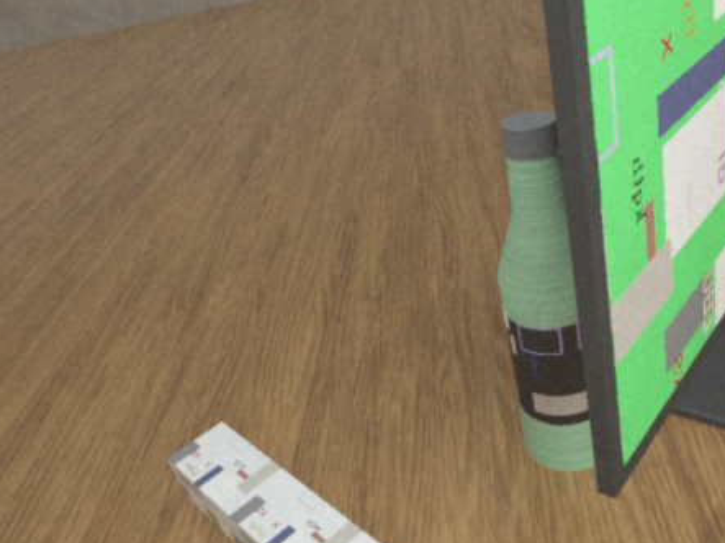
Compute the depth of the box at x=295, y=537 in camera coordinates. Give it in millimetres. The distance between the lens and the box at x=295, y=537 is 450 mm.
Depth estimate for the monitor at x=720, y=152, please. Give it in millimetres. The distance from the camera to the monitor at x=720, y=152 is 324 mm.
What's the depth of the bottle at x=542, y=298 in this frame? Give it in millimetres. The camera sees the bottle at x=542, y=298 at a depth of 423 mm.
